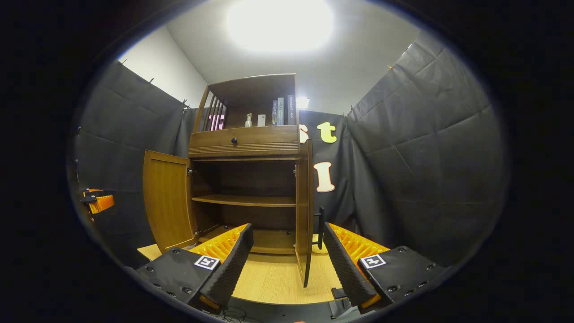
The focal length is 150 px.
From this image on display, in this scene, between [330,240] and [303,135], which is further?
[303,135]

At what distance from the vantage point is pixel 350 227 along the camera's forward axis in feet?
3.301

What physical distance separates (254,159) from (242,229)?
0.441m

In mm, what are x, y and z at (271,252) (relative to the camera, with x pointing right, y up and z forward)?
(-71, -435, 522)

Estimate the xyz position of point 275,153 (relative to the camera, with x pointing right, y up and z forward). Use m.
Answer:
(-0.048, 0.049, 0.550)

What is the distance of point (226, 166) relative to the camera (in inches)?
32.82

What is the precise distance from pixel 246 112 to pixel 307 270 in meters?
1.016

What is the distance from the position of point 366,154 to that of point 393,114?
0.444 metres

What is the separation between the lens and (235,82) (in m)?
0.696

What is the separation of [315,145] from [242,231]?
4.296 ft

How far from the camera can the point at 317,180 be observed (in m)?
1.248

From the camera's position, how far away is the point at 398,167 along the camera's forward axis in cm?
67.0

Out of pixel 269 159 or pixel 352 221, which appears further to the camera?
pixel 352 221

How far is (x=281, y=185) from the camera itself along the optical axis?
837 millimetres

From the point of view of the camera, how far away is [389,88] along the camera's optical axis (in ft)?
2.268

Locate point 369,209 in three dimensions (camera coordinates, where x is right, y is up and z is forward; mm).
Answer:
(587, -363, 877)

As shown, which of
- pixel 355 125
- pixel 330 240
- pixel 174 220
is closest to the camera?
pixel 330 240

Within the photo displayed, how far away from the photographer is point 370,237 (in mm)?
763

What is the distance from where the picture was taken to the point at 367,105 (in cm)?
102.7

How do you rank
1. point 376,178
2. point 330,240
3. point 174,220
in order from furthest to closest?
point 376,178 > point 174,220 > point 330,240

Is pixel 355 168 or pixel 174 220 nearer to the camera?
pixel 174 220

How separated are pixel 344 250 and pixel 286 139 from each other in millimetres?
516

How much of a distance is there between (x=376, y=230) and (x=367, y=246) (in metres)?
0.951
